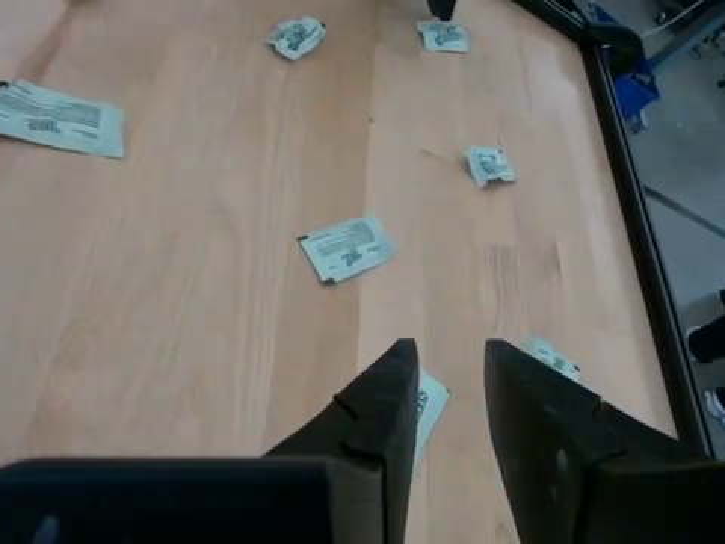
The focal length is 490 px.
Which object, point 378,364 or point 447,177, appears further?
point 447,177

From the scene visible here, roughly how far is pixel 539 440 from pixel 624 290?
1.404ft

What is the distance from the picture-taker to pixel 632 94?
2.446 m

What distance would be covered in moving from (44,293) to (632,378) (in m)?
0.408

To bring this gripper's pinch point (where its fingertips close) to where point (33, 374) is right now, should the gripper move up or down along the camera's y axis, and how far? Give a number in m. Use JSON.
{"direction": "down", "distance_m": 0.022}

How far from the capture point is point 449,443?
11.21 inches

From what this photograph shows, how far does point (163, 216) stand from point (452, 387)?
0.192 meters

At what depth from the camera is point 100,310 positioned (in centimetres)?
23.0

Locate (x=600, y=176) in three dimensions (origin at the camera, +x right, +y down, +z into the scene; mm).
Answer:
(257, -104, 511)

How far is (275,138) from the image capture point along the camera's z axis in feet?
1.047

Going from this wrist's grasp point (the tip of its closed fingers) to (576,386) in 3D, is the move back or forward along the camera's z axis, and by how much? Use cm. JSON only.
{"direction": "back", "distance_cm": 3.0}

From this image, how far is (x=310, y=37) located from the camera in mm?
370

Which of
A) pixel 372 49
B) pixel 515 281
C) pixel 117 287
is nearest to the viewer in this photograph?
pixel 117 287

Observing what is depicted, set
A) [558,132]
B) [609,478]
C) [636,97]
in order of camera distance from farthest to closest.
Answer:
[636,97] > [558,132] > [609,478]

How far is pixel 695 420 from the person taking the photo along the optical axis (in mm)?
384

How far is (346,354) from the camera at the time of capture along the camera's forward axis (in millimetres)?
278

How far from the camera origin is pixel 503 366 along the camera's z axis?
0.089 meters

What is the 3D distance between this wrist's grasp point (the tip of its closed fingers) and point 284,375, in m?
0.164

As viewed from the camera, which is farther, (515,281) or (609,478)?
(515,281)

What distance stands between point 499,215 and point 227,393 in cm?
25.8

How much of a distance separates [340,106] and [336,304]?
15.7 centimetres

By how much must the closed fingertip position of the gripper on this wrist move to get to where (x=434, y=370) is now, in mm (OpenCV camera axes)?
(26, 42, 193)

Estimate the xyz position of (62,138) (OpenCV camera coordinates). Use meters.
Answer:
(-0.149, -0.067, 0.255)

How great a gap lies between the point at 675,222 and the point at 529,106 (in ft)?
8.073

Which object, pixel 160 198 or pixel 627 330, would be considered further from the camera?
pixel 627 330

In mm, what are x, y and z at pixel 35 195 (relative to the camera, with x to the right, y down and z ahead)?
(-151, -35, 238)

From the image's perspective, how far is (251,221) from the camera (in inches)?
11.24
